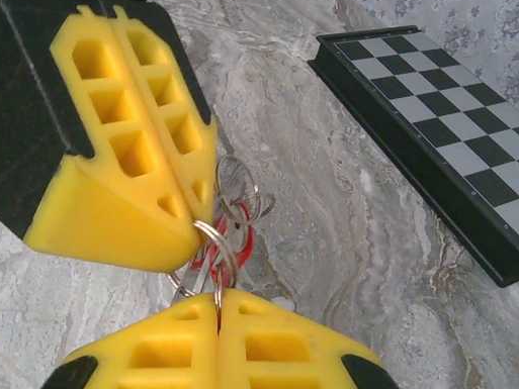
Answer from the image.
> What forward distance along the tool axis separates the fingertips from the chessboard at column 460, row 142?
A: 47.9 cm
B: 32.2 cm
B
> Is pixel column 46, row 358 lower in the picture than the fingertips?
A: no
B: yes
B
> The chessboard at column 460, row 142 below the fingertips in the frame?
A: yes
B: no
B
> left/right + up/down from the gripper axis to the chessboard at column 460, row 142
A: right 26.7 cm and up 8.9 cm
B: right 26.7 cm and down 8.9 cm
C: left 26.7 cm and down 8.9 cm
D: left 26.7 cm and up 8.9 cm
B
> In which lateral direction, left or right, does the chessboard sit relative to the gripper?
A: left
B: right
B
